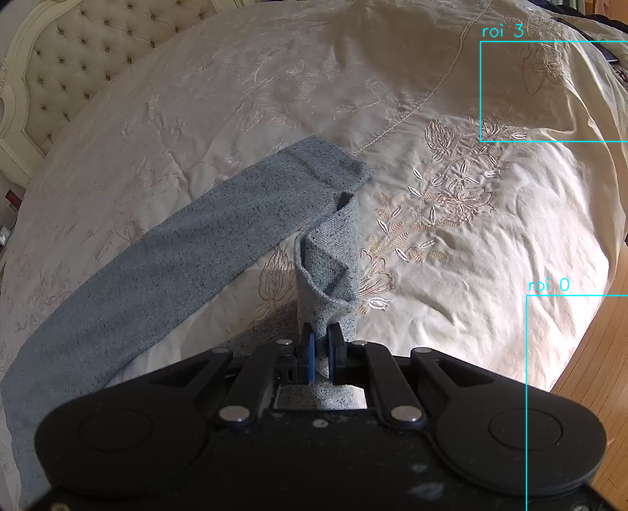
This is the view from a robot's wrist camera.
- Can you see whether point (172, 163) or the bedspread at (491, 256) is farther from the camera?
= point (172, 163)
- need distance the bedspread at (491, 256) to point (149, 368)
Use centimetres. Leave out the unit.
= 35.6
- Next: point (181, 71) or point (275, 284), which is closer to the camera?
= point (275, 284)
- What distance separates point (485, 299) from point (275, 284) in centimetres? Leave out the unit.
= 18.8
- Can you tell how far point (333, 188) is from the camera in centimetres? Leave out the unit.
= 31.3
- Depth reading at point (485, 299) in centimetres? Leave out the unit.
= 21.7
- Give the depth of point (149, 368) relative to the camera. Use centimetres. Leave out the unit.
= 25.9
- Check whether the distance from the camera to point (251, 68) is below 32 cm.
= No
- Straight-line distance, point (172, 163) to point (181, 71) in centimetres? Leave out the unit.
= 70.9
